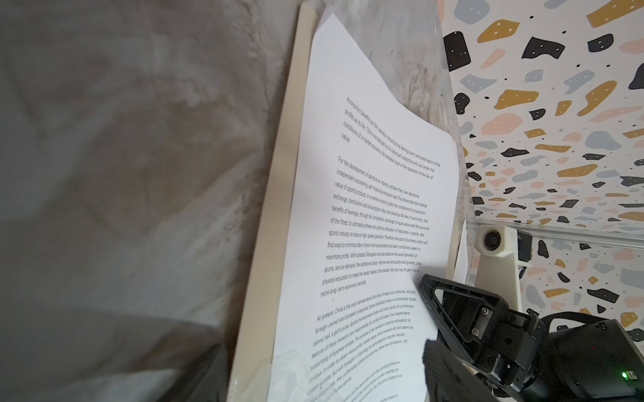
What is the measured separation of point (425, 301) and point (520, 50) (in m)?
0.315

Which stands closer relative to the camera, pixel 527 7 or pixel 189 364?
pixel 189 364

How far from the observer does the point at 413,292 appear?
0.253 metres

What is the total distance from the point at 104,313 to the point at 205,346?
34mm

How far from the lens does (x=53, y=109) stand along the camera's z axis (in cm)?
5.7

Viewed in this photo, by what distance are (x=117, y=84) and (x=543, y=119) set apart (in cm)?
53.7

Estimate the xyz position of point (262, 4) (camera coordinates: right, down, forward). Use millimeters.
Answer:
(-22, -68, 98)

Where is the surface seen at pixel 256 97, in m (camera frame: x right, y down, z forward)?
(-0.025, -0.036, 0.098)

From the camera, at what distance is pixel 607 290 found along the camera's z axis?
65.8 centimetres

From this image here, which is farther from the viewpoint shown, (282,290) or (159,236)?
(282,290)

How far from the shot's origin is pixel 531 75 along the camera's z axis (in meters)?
0.348

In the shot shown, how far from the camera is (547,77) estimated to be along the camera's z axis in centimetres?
34.5

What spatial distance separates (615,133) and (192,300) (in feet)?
1.963

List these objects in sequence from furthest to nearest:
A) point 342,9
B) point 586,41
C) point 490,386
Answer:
point 586,41
point 490,386
point 342,9

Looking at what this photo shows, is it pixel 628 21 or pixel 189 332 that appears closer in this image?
pixel 189 332

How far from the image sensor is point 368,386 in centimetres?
19.5

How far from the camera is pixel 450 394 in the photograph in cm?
7.0

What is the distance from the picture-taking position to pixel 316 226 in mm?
132

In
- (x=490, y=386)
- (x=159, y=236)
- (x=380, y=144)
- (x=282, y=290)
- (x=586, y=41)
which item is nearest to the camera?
(x=159, y=236)

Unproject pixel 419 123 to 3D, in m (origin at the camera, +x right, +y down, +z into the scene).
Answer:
(0.095, -0.070, 0.252)

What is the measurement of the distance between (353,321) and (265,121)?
0.133 meters

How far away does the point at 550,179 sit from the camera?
54.2 cm

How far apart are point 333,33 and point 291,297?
0.125 meters
